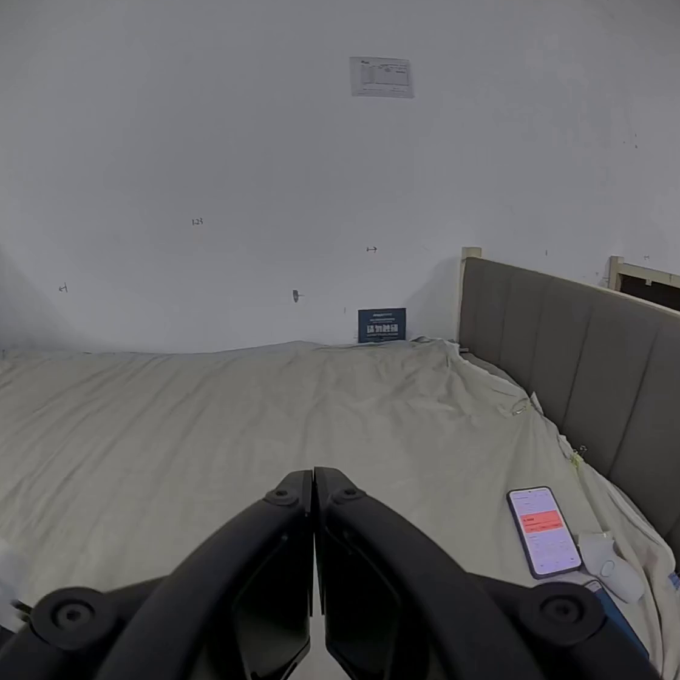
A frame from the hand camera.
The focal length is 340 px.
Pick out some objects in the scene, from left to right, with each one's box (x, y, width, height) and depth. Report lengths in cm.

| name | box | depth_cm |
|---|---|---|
| white paper notice | [350, 57, 63, 41] | 101.0 |
| smartphone | [508, 486, 73, 93] | 33.6 |

